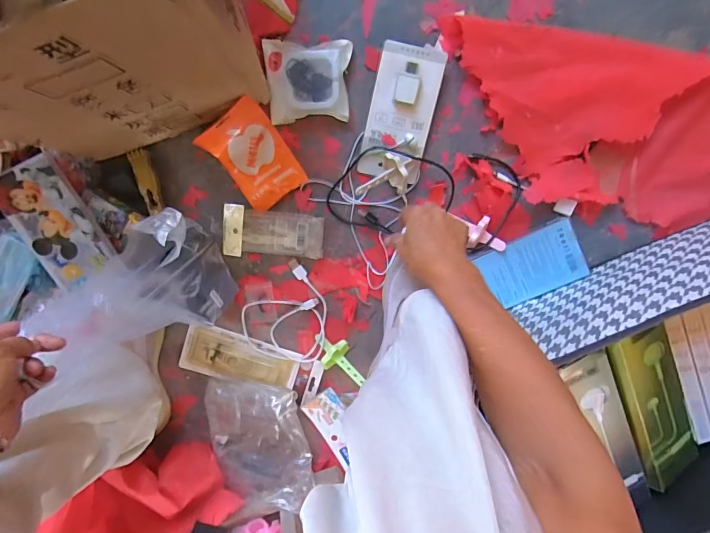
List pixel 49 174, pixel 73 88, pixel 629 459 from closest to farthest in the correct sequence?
pixel 73 88
pixel 629 459
pixel 49 174

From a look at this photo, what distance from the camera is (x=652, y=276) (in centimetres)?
43.4

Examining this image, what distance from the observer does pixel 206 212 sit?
56.5 centimetres

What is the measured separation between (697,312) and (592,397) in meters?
0.167

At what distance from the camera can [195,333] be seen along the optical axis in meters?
0.592

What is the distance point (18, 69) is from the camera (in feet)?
1.013

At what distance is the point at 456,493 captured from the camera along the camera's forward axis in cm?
20.1

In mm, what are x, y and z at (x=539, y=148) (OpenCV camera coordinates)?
(237, -152, 512)

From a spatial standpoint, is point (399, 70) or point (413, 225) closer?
point (413, 225)

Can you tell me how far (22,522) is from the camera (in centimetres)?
35.1

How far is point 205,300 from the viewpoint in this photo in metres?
0.524

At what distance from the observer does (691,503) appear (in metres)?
0.461

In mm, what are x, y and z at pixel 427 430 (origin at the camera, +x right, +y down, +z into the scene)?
(51, 116, 283)

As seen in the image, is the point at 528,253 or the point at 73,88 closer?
the point at 73,88

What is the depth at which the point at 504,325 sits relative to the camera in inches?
13.61

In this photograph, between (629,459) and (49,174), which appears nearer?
(629,459)

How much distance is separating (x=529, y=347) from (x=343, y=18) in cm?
45.9

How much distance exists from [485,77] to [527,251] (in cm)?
22.6

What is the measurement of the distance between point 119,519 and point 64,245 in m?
0.407

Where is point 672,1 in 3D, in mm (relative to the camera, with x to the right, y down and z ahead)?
(384, -321, 483)

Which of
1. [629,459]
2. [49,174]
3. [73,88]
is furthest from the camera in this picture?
[49,174]

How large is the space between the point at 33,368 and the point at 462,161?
1.665 feet

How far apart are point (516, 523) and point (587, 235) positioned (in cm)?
45.1
